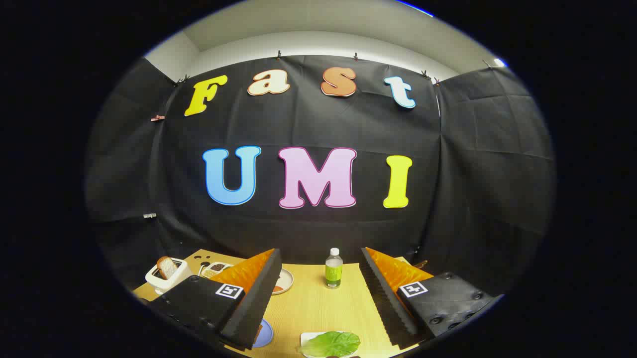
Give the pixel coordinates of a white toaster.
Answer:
(167, 278)

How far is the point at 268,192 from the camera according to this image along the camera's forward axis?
0.735 metres

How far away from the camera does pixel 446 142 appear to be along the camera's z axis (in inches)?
30.59

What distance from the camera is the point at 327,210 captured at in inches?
29.79

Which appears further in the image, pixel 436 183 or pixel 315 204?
pixel 436 183

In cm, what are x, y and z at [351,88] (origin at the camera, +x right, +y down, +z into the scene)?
(15.9, -61.6, 73.9)

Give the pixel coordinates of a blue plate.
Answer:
(264,334)

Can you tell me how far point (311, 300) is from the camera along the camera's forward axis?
1.470 ft

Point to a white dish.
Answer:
(283, 282)

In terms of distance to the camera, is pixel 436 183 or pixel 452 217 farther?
pixel 436 183

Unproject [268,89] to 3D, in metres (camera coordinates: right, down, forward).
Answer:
(-0.297, -0.605, 0.709)

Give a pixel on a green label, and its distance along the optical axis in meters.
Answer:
(334, 272), 0.493 meters

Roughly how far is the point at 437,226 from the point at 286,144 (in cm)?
101.2

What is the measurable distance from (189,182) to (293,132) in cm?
68.0

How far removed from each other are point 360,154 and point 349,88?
17.58 inches

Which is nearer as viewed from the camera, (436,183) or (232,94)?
(232,94)

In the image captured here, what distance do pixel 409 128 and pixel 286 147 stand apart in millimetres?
683

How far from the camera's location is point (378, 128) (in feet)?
2.490

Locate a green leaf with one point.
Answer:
(330, 344)

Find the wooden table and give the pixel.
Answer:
[319,309]

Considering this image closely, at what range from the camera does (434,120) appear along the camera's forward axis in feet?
2.586

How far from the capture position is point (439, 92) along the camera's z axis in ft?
2.489

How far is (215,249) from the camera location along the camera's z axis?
2.449ft
